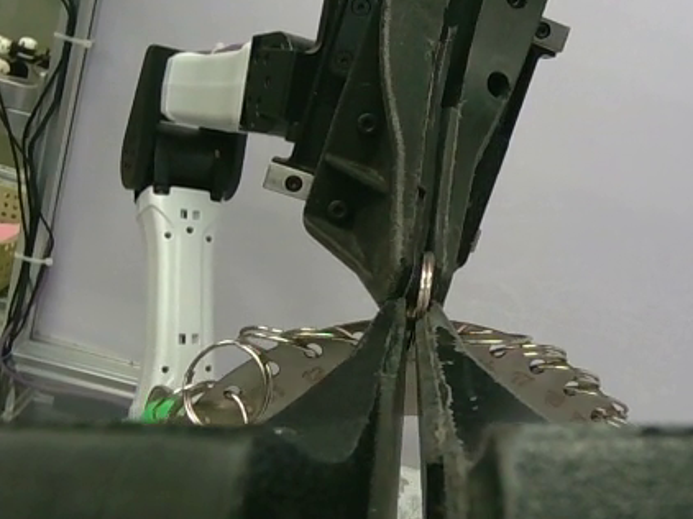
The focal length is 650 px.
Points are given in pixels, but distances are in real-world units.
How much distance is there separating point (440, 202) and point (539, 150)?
0.630 m

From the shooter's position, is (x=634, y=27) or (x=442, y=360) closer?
(x=442, y=360)

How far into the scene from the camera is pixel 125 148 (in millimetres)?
563

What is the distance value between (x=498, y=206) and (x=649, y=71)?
9.32 inches

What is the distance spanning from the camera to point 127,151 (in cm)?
56.1

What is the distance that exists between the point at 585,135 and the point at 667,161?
11.1 cm

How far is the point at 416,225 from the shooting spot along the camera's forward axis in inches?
6.14

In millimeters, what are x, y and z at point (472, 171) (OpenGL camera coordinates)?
(34, 24, -173)

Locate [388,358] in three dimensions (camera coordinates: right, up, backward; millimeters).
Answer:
(7, -16, -108)

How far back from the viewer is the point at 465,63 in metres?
0.192

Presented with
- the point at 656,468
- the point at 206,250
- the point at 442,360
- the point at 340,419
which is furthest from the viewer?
the point at 206,250

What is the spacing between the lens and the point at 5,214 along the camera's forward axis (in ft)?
3.514

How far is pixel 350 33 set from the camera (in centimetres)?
20.7

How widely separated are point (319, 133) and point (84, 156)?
0.622 meters

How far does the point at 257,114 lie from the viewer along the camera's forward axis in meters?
0.362

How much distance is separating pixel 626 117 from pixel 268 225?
449 mm

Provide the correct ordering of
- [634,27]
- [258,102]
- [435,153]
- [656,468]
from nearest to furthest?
[656,468] < [435,153] < [258,102] < [634,27]

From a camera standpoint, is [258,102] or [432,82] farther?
[258,102]

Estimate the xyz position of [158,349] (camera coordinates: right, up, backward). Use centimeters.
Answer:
(-14.5, -6.9, -52.3)

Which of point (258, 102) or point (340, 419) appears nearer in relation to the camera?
point (340, 419)

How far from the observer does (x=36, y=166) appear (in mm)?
757

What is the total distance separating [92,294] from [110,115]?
0.735ft

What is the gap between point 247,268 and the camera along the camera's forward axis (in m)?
0.811
